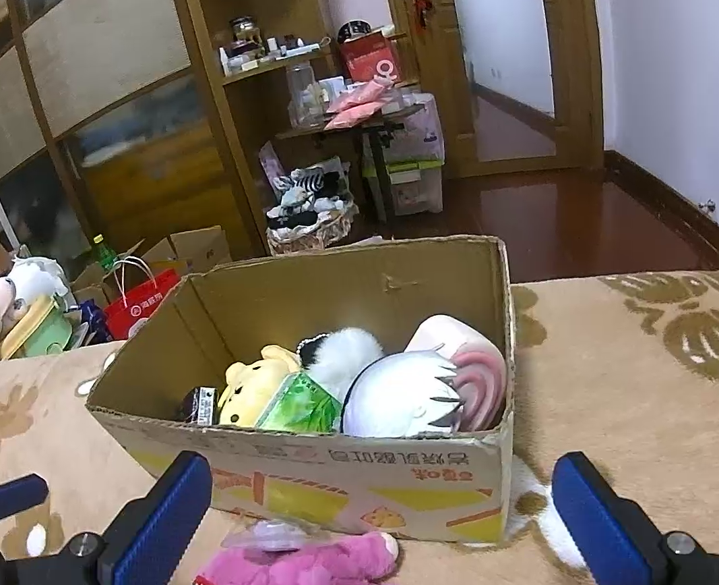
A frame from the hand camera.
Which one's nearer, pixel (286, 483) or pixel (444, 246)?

pixel (286, 483)

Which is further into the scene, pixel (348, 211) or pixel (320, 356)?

pixel (348, 211)

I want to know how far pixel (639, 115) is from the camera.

roughly 1.4 m

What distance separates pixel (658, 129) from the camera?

roughly 1.3 m

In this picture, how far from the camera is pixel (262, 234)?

roughly 1.4 m

